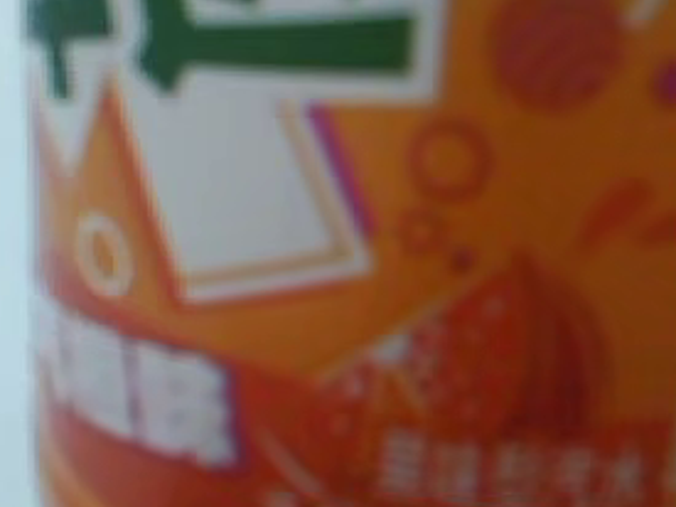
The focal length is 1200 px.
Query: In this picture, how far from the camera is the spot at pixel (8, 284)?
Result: 12.0 inches
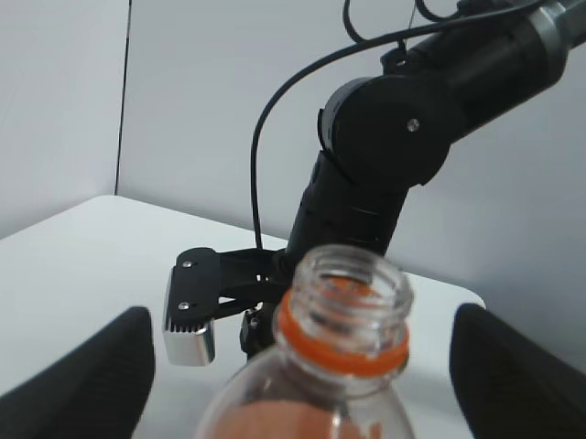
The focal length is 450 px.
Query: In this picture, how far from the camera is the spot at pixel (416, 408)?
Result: 14.7 inches
